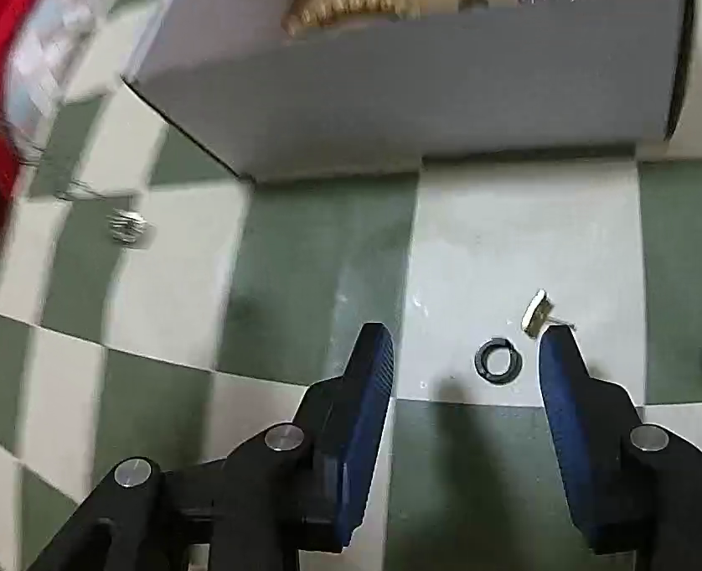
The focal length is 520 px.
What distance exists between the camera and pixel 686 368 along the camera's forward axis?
0.125m

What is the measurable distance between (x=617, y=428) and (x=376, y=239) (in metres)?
0.116

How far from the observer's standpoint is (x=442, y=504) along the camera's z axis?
146 mm

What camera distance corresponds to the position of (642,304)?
13.5cm

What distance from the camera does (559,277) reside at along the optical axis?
14.9 cm

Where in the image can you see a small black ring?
(498,357)

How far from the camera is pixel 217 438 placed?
0.188m

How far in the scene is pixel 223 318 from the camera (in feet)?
0.663

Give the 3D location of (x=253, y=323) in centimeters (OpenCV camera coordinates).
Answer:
(-3.7, 1.5, 19.5)

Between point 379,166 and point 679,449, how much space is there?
0.483ft

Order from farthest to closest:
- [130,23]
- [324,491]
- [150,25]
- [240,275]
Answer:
[130,23], [240,275], [150,25], [324,491]

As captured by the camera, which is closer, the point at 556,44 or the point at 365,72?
the point at 556,44

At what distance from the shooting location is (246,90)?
157 mm

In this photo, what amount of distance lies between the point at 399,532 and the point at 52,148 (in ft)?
1.084

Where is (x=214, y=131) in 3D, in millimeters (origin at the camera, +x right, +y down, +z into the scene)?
(-53, -56, 185)

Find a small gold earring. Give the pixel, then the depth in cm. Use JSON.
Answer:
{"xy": [538, 311], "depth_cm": 14.8}

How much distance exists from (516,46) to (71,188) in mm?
278

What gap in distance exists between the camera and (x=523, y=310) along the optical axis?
0.152 meters

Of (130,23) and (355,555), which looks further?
(130,23)
